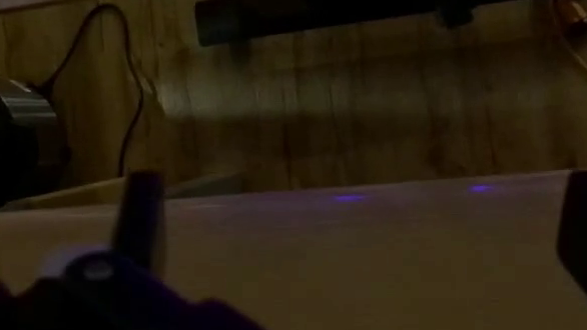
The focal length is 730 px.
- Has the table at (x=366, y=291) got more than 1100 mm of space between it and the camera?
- no
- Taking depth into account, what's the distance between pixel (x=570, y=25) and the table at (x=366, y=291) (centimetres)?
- 89.0 cm
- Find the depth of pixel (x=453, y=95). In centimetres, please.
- 130.2 cm
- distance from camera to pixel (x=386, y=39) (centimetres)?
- 130.8 cm
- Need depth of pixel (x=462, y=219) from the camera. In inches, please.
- 21.3 in
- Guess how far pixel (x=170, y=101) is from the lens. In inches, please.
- 53.5 in
